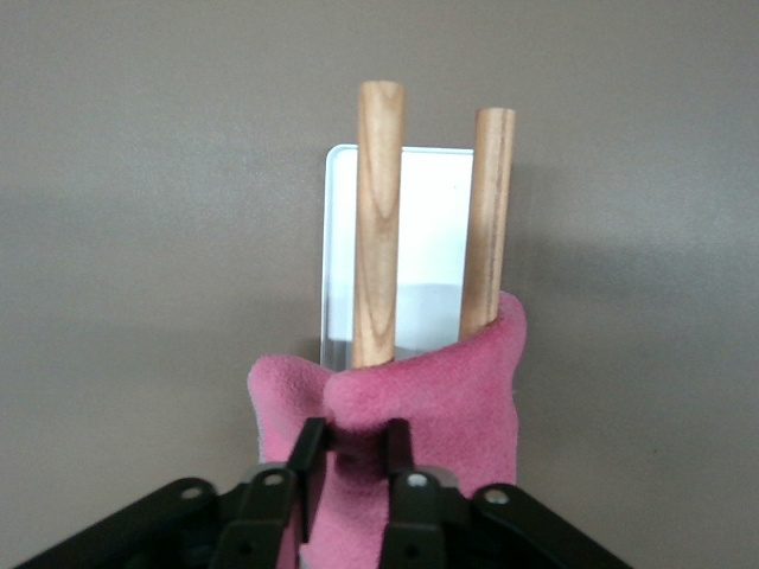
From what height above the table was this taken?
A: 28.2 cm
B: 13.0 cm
A
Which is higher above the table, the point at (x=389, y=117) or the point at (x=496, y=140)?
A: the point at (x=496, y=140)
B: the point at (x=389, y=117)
B
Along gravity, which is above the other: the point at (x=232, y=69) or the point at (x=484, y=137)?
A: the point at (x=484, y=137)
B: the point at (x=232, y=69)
A
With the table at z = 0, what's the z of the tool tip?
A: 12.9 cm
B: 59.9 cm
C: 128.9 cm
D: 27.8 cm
A
